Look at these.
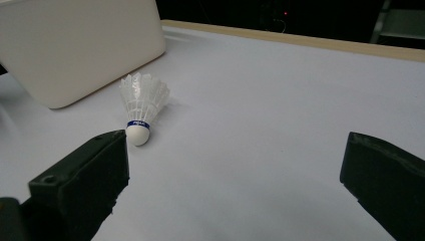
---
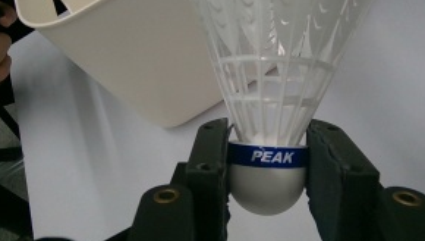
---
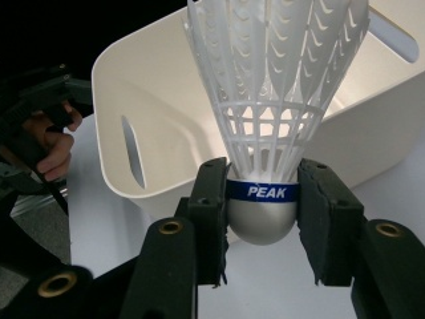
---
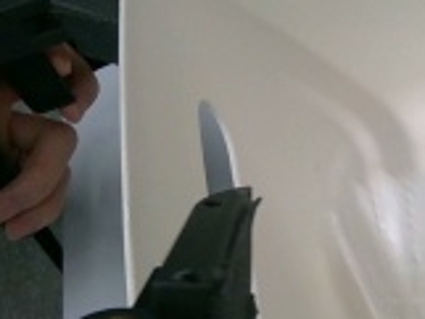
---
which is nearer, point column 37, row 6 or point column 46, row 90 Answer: Point column 37, row 6
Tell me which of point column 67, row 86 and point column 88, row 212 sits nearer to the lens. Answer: Point column 67, row 86
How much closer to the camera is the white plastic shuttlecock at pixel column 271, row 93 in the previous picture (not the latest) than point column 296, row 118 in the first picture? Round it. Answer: 17 cm
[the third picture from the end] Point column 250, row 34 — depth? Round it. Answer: About 7 cm
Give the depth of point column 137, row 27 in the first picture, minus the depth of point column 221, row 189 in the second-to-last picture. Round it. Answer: 29 cm
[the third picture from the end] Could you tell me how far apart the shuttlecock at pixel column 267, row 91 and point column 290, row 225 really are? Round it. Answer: About 18 cm
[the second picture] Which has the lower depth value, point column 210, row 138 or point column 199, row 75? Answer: Point column 210, row 138
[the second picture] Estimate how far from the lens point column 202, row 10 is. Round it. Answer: About 7 cm
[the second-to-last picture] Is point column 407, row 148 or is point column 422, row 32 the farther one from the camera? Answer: Point column 407, row 148
